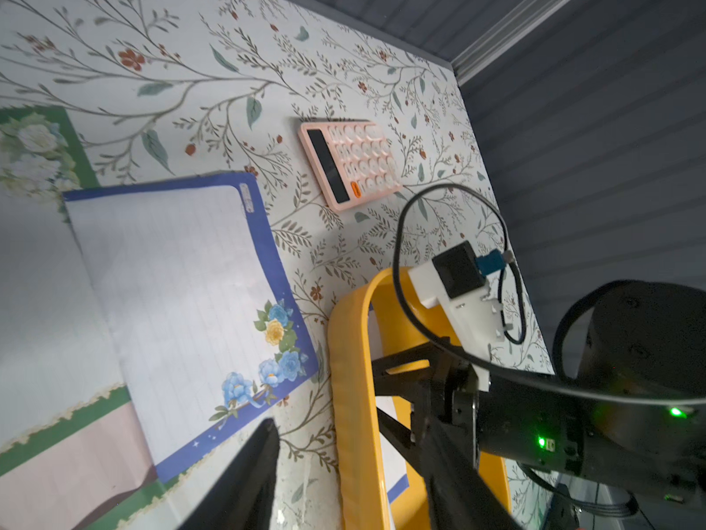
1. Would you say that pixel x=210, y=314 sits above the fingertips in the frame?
Yes
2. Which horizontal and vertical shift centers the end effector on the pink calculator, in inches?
left 0.0, up 1.9
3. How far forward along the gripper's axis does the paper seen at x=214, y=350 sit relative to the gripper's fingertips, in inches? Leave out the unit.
3.8
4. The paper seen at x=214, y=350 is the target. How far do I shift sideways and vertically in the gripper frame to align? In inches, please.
left 3.7, down 2.2
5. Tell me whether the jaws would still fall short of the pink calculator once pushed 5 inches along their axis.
Yes
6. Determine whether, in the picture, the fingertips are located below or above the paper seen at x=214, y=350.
Below
